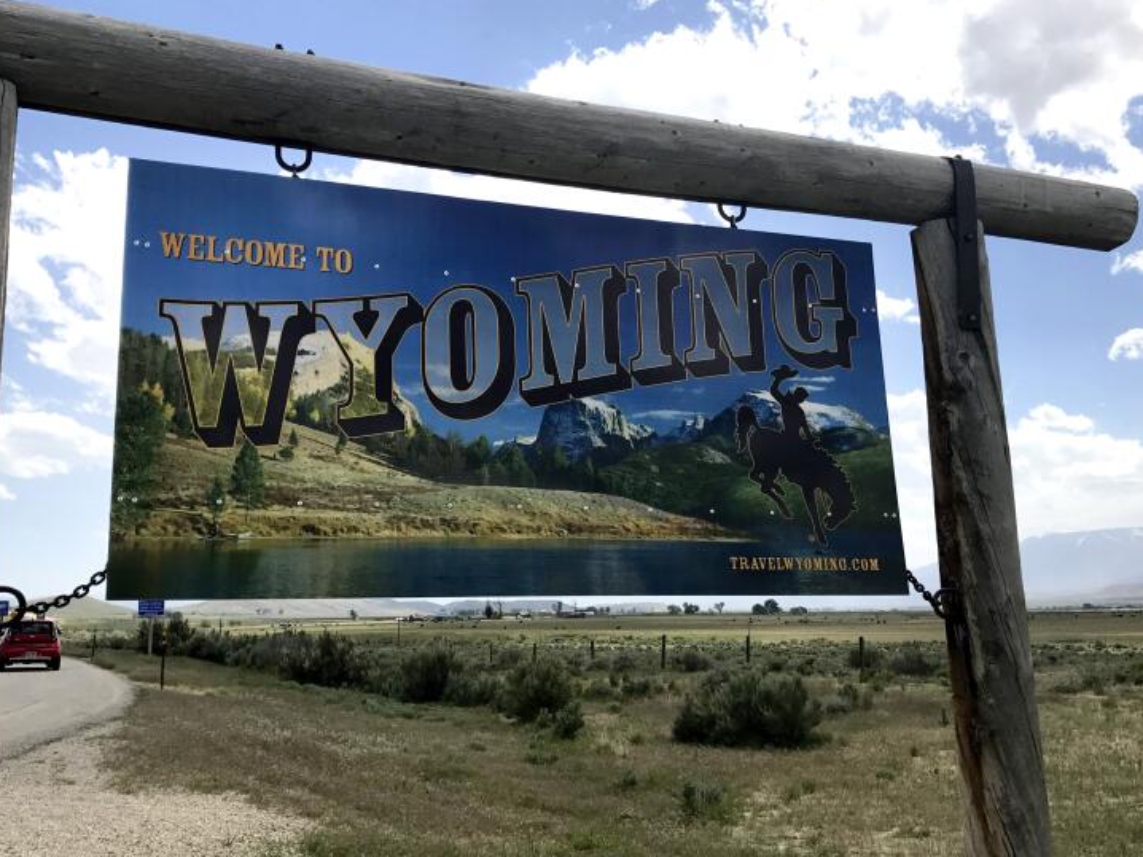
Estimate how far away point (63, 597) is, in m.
3.15
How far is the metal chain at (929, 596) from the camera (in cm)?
394.5
